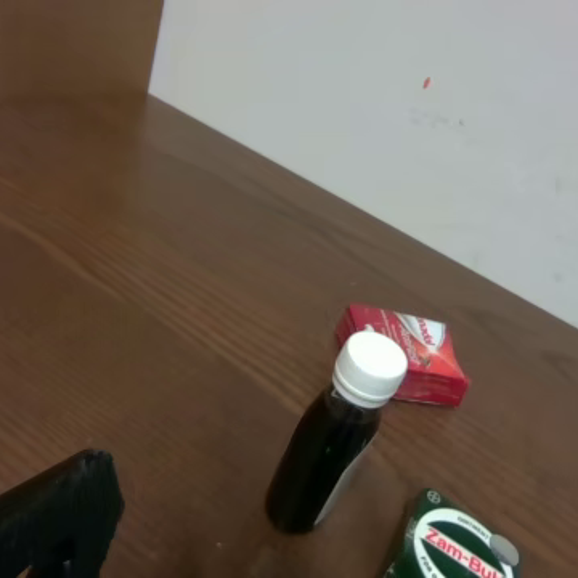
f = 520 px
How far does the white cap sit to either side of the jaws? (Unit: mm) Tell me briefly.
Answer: Should be 7 mm right.
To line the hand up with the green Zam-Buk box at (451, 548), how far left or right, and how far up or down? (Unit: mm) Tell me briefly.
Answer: Just 50 mm right and 161 mm down.
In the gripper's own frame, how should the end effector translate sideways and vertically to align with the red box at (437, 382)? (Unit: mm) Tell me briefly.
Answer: It's 60 mm right and 153 mm down.
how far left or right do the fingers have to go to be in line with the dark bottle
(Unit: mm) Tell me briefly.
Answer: From here, 6 mm left.
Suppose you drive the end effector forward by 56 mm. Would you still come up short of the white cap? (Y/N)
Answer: Y
